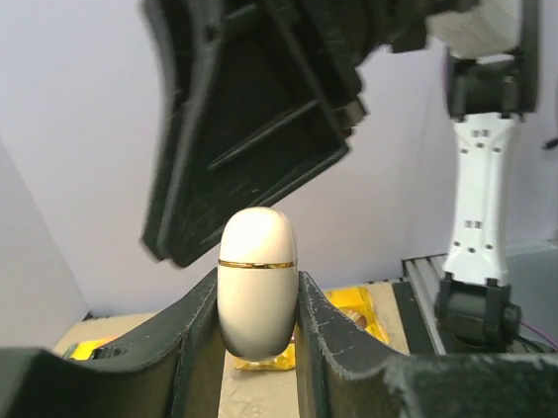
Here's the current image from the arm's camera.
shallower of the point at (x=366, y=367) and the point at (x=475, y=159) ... the point at (x=366, y=367)
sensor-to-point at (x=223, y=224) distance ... 145 millimeters
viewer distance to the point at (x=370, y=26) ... 181 millimeters
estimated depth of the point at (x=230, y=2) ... 134 millimeters
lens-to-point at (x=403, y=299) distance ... 684 millimeters
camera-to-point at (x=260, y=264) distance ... 105 millimeters
